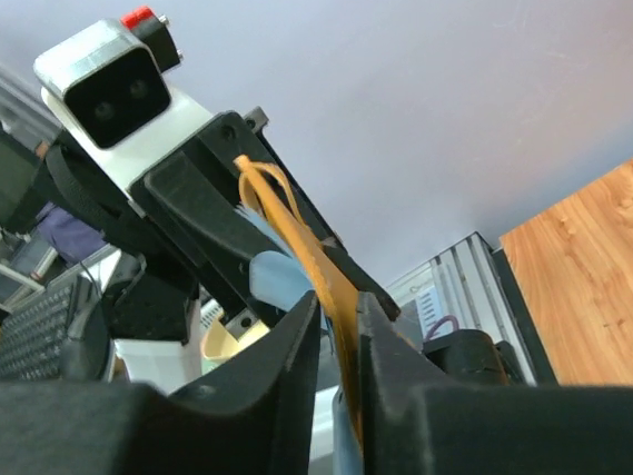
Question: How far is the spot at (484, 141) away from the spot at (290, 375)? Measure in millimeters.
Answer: approx. 609 mm

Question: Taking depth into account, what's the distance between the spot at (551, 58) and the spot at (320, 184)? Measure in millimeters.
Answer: approx. 340 mm

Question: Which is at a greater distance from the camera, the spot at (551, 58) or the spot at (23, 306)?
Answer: the spot at (23, 306)

